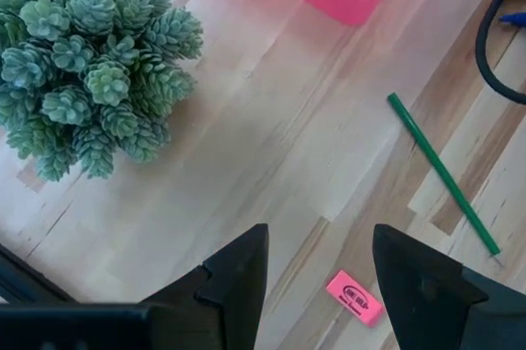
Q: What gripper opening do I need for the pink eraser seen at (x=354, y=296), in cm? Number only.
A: 2.1
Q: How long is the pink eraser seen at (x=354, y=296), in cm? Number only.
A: 5.2
